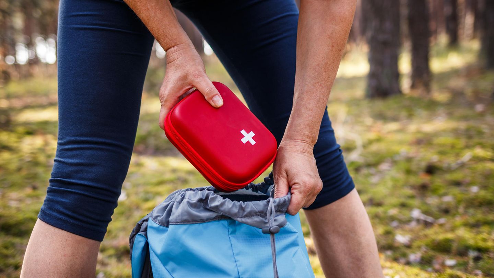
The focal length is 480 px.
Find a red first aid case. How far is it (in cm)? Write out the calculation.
Position in the image: (221, 139)
Opposite edges: (174, 107), (264, 170)
Size in the image = √((264 - 174)² + (170 - 107)²) = 110 px
Actual size ≈ 16.0 cm
Depth = focal length · actual size / size in the image = 480 · 16.0 / 110 = 69.8 cm
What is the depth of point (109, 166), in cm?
70.6
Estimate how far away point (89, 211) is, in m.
0.686
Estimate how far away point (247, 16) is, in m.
0.818
